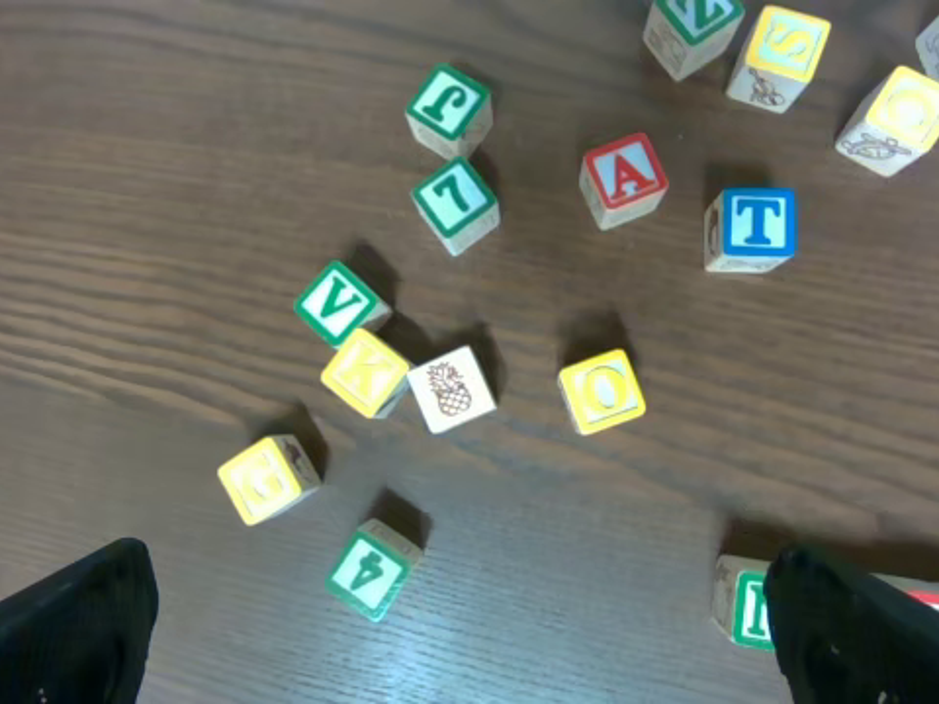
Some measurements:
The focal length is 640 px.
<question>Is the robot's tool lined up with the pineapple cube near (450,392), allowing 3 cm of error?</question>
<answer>no</answer>
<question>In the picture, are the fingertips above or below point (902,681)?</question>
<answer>above</answer>
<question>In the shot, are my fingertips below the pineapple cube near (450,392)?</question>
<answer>yes</answer>
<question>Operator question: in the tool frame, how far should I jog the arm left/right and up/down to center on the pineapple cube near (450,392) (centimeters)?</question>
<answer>0.1 cm to the left, 6.6 cm down</answer>
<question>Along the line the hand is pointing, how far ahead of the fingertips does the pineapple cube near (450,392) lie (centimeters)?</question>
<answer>around 17.2 cm</answer>
